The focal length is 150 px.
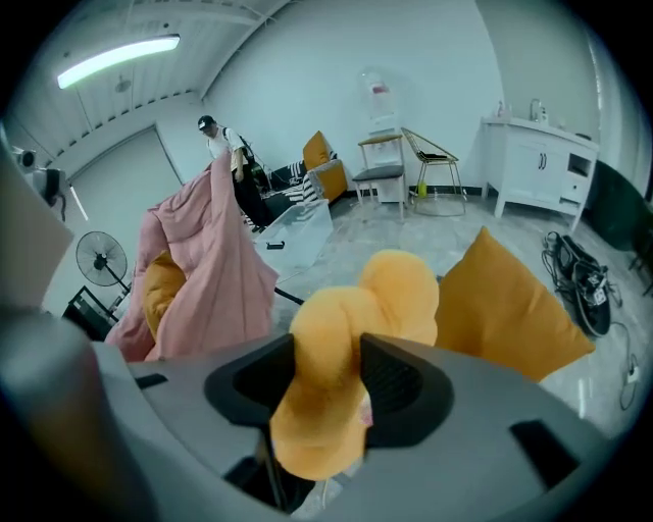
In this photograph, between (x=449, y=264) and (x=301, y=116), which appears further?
(x=301, y=116)

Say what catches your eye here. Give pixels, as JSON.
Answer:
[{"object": "pillow", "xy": [348, 325]}]

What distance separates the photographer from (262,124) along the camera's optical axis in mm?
1742

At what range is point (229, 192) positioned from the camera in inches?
15.38

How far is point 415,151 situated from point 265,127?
2050 mm

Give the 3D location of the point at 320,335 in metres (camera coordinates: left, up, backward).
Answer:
(0.003, -0.049, -0.089)

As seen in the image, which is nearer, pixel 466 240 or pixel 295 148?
pixel 466 240

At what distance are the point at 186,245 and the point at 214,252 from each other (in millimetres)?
448

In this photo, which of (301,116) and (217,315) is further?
(301,116)

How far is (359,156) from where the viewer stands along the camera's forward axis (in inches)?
61.44

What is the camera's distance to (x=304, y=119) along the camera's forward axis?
1.497m

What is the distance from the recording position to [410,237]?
3.410 ft

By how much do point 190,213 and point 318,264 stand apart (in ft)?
2.764

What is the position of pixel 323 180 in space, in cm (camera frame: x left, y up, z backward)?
(2.0, 77.9, -146.3)

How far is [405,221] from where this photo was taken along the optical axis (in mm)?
1194

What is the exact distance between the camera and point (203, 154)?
202.4 centimetres

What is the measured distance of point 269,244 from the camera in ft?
3.395

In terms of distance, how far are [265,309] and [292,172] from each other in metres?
2.147
